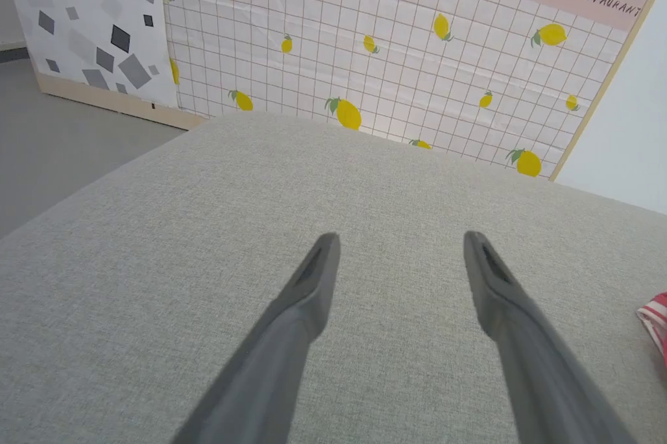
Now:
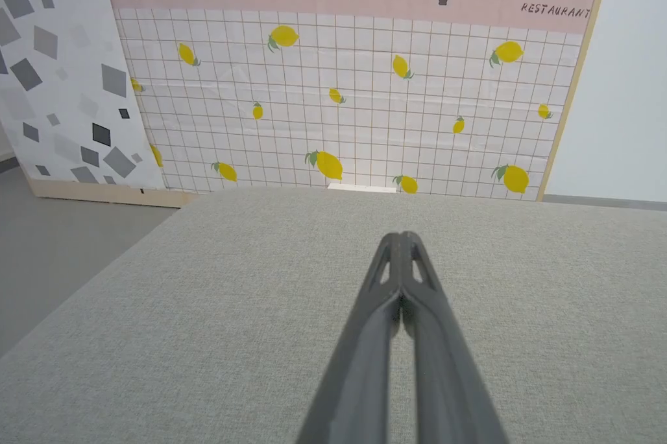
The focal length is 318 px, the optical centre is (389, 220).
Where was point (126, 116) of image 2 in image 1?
[150, 24]
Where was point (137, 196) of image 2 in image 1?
[147, 110]
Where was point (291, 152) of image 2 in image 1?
[313, 94]
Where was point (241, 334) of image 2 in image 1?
[278, 236]
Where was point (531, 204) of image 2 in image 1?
[550, 183]
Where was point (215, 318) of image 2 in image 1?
[253, 218]
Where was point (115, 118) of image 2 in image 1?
[138, 24]
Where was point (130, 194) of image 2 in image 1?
[140, 107]
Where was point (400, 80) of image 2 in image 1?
[438, 41]
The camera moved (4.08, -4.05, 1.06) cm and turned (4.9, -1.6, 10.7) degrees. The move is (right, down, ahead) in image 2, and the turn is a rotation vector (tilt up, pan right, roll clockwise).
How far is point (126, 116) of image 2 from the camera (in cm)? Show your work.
In image 1: (150, 24)
Lens distortion: too large to triangulate
Depth ≈ 92.8 cm
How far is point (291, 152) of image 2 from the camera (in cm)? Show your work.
In image 1: (313, 94)
Lens distortion: small
Corrected for the turn = (313, 94) rotated by (-4.9, 1.6, -10.7) degrees = (305, 140)
Disparity in x = 305 - 291 = 14 px
Pixels from centre = 305 - 389 = -84 px
Depth = (focal length * move right - pixels from centre * move ahead) / disparity = (318 * 4.08 - (-84) * 1.06) / 14 = (1297.44 - (-89.04)) / 14 = 1386.48 / 14 = 99.0 cm
